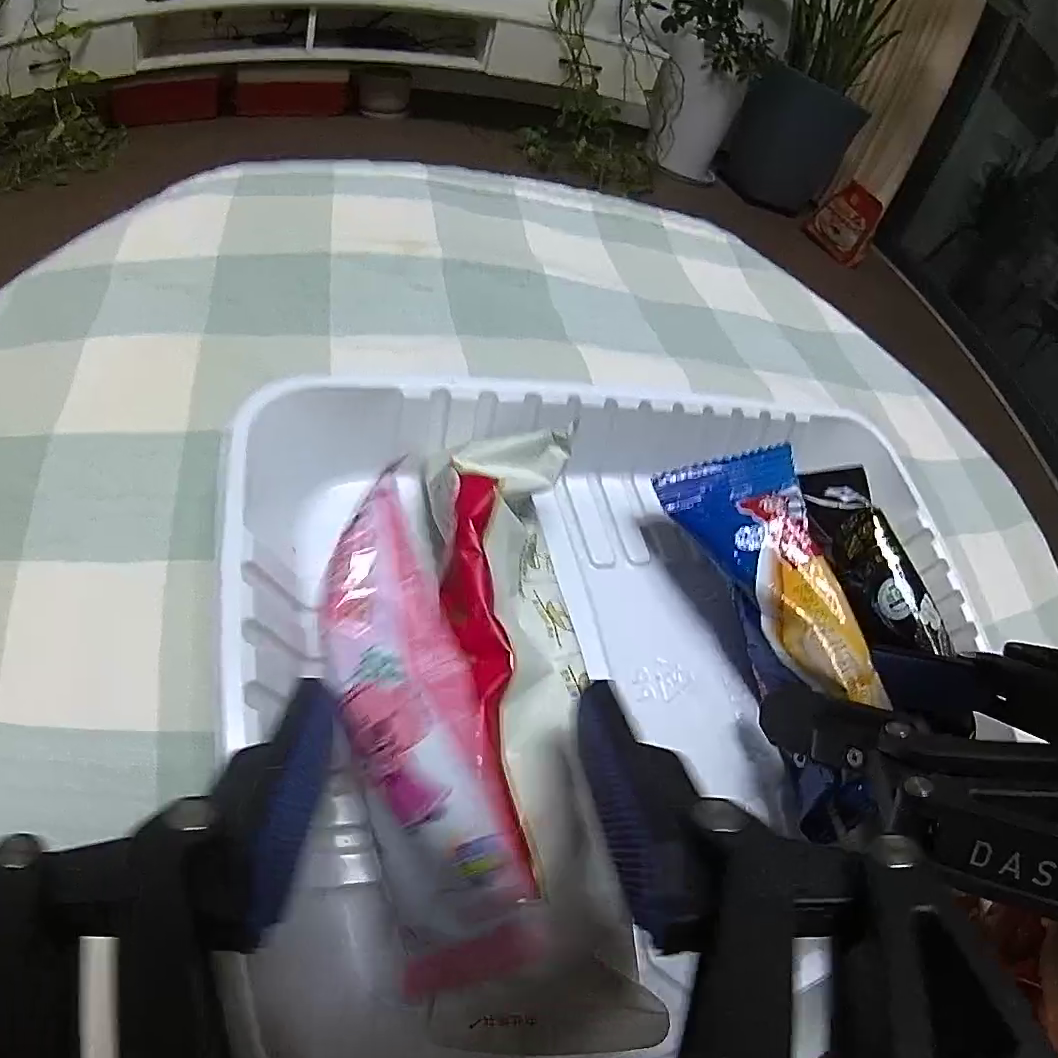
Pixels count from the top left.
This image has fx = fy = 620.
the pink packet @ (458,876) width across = 0.028 m
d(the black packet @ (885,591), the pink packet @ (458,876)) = 0.178 m
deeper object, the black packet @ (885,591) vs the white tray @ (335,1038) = the black packet
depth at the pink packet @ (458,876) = 0.108 m
